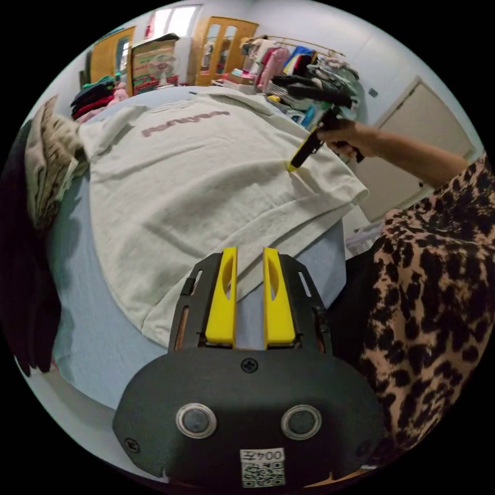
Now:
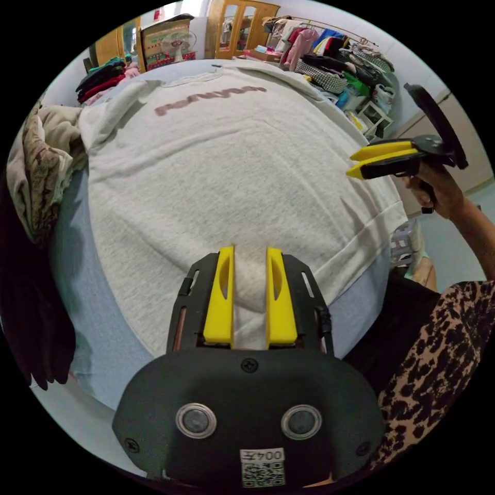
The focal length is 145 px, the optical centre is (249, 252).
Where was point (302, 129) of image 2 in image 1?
[254, 141]
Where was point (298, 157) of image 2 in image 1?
[246, 162]
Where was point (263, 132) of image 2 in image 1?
[221, 146]
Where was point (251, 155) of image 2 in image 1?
[210, 163]
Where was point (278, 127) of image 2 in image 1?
[234, 141]
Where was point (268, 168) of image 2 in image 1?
[222, 170]
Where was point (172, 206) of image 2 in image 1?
[152, 197]
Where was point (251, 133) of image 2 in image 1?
[212, 147]
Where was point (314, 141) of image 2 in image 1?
[263, 149]
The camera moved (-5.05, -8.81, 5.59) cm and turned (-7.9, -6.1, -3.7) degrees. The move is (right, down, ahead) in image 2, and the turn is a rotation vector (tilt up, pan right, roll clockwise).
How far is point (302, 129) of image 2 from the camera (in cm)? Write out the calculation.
Match in image 1: (254, 141)
Lens distortion: too large to triangulate
Estimated depth ~ 25.3 cm
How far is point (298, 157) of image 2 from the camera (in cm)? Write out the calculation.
Match in image 1: (246, 162)
Lens distortion: too large to triangulate
Estimated depth ~ 23.3 cm
